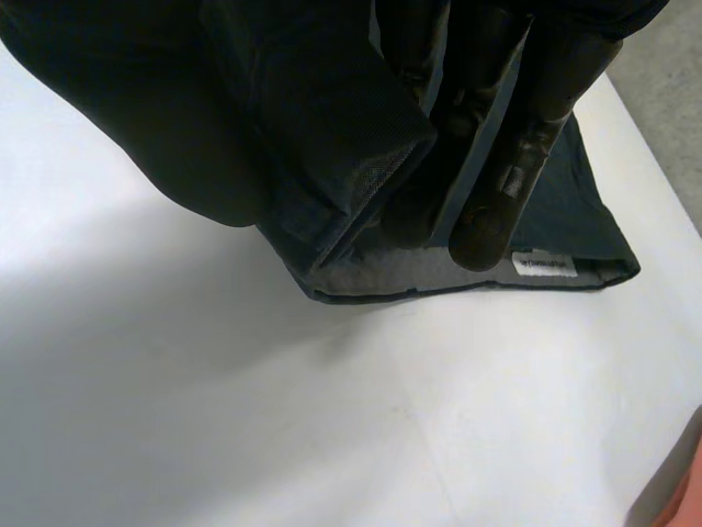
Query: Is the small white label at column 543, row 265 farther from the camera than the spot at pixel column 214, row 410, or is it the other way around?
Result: the small white label at column 543, row 265
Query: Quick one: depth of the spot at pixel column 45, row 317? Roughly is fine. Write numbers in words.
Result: fifteen centimetres
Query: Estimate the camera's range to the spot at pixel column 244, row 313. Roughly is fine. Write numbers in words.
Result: eighteen centimetres
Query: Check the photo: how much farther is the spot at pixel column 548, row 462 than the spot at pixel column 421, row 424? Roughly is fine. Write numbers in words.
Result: three centimetres
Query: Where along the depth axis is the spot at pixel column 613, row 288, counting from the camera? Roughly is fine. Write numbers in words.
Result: thirty-six centimetres
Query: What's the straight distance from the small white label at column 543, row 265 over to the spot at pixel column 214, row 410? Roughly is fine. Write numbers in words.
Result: twenty-four centimetres
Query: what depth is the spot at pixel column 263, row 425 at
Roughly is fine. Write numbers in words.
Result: seventeen centimetres
